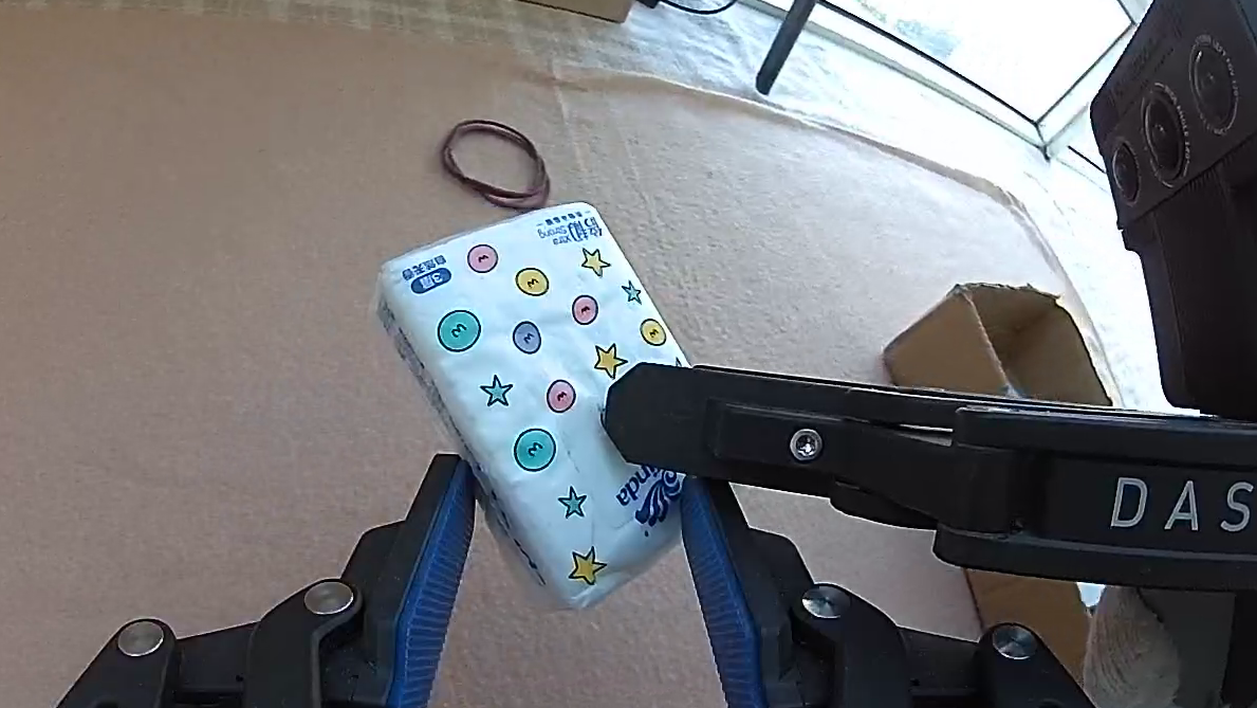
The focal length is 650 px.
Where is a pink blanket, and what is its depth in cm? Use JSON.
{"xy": [97, 323], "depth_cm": 17.2}
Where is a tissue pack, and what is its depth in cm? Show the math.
Position in the image: (541, 417)
Opposite edges: (473, 232), (656, 559)
Size in pixels = √((656 - 473)² + (559 - 232)²) = 375 px
Physical size ≈ 6.9 cm
Depth = focal length × physical size / size in pixels = 650 × 6.9 / 375 = 12.0 cm
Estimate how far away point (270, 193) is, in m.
0.231
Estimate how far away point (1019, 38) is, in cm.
75.0
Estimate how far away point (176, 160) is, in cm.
21.9
